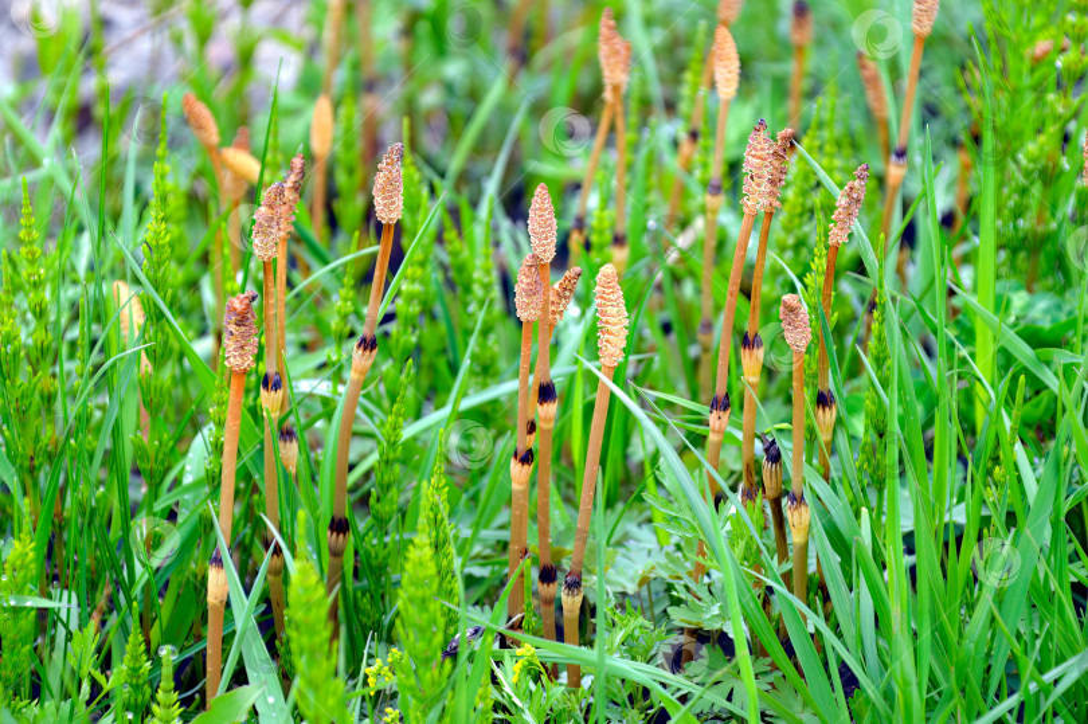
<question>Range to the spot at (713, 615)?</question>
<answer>About 471 millimeters</answer>
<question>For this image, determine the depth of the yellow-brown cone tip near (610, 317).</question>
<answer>About 439 millimeters</answer>
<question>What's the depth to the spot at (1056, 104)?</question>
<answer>About 612 millimeters</answer>
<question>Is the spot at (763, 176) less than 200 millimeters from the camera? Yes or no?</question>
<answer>No</answer>
